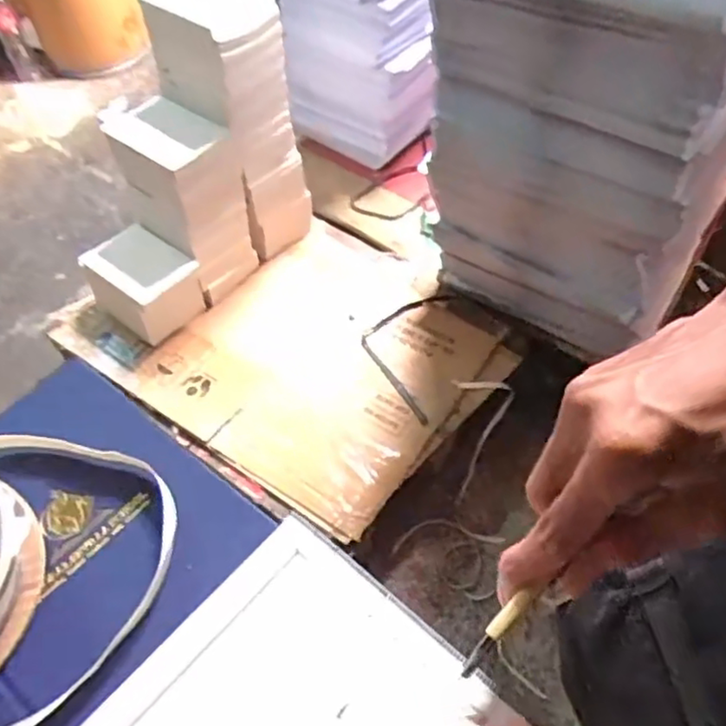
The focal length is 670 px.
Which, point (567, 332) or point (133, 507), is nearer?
point (133, 507)

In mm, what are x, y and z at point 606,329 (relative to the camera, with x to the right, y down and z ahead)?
(517, -71, 1422)

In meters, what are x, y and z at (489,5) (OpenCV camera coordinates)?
(0.194, -0.548, 1.028)

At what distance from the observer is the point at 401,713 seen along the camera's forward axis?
11.12 inches

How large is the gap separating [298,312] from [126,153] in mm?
479

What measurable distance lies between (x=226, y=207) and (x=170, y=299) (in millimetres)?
232

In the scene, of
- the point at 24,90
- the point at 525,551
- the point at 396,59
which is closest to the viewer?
the point at 525,551

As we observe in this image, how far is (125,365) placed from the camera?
1455mm

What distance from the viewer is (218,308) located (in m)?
1.517

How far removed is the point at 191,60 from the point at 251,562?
1.216 metres

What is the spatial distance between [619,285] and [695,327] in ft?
3.319

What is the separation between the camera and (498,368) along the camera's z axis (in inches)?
55.64

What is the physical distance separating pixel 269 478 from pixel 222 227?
0.566 metres

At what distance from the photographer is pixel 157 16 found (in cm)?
126.2

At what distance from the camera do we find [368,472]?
1.250 meters

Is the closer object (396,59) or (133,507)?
(133,507)

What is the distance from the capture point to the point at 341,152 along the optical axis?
74.29 inches

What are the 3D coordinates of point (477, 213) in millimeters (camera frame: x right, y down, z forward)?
(224, -291, 1307)

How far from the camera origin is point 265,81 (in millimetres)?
1323

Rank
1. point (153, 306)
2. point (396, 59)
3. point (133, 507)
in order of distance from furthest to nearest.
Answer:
point (396, 59)
point (153, 306)
point (133, 507)

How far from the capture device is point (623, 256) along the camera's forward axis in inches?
46.58

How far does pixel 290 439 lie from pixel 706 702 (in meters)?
1.034
